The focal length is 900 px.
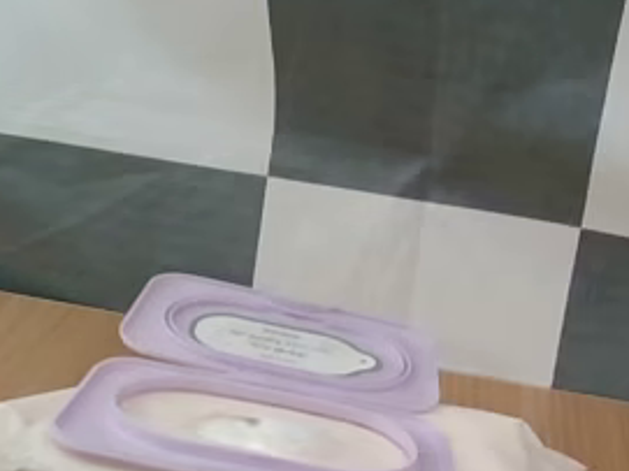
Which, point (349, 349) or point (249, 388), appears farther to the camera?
point (349, 349)

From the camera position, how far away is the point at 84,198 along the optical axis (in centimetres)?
47.2

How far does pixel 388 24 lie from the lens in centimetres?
40.5

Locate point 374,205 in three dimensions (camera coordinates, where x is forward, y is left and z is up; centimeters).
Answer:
(44.5, -3.0, 1.4)

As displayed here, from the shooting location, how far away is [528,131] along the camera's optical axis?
16.03 inches

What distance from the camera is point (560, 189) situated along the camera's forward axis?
415 millimetres

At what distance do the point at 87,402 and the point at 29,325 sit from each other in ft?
0.679

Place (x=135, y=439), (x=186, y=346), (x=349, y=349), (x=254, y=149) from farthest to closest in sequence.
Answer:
(x=254, y=149)
(x=349, y=349)
(x=186, y=346)
(x=135, y=439)

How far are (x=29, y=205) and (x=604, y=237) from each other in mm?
286

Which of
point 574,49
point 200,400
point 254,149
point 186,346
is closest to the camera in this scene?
point 200,400

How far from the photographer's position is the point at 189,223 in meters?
0.463

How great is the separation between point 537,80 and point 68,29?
0.222m

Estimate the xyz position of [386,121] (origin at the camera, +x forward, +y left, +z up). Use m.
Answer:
(0.429, -0.035, 0.052)

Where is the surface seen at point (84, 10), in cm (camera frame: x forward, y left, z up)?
(45.0, 10.5, 10.3)

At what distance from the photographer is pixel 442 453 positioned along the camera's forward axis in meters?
0.258

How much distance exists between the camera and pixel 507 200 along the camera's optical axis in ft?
1.398

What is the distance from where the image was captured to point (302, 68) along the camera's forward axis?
0.430 metres

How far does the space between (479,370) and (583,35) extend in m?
0.167

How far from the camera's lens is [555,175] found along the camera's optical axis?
41.2 centimetres

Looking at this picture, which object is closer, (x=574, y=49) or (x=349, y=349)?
(x=349, y=349)

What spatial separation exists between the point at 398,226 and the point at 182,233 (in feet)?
0.356
